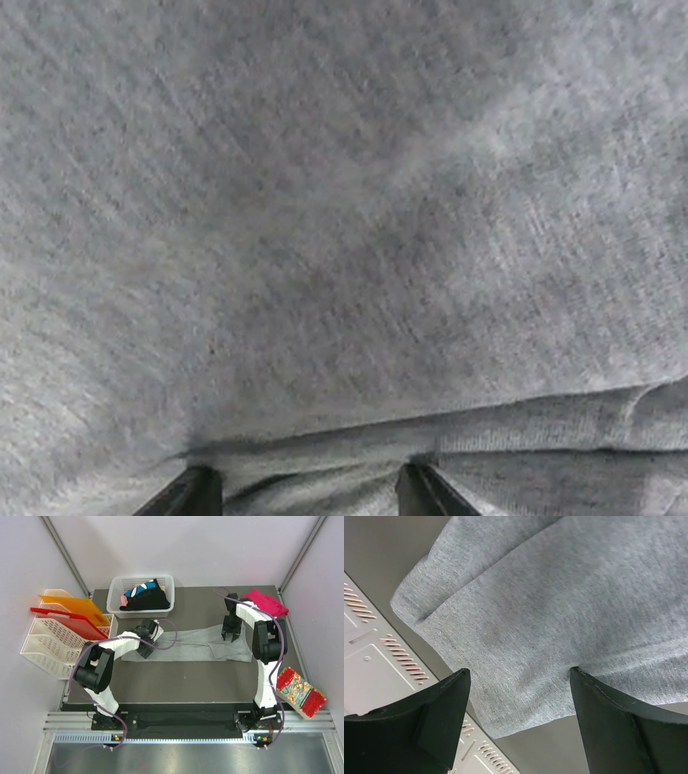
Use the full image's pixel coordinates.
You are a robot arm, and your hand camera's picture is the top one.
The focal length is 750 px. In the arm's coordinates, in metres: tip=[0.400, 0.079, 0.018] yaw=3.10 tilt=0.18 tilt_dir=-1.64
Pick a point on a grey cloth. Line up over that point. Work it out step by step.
Grey cloth: at (290, 196)
Where the gripper would land: (309, 474)
Gap right in the picture ~ -0.002 m
Gap up in the picture ~ 0.060 m
Picture right, in the arm's axes = (cos(yaw), sin(yaw)) = (cos(3.10), sin(3.10)) = (-0.999, 0.042)
Picture up, in the arm's axes = (-sin(yaw), cos(yaw)) = (-0.042, -0.999)
Move = gap right * picture right + gap up * picture up = -0.002 * (-0.999, 0.042) + 0.060 * (-0.042, -0.999) = (-0.001, -0.060) m
New position = tip + move = (0.400, 0.079) + (-0.001, -0.060) = (0.399, 0.019) m
Distance to move = sqrt((-0.001)**2 + (-0.060)**2) = 0.060 m
Lined up already (within 0.02 m)? 0.060 >= 0.02, so no
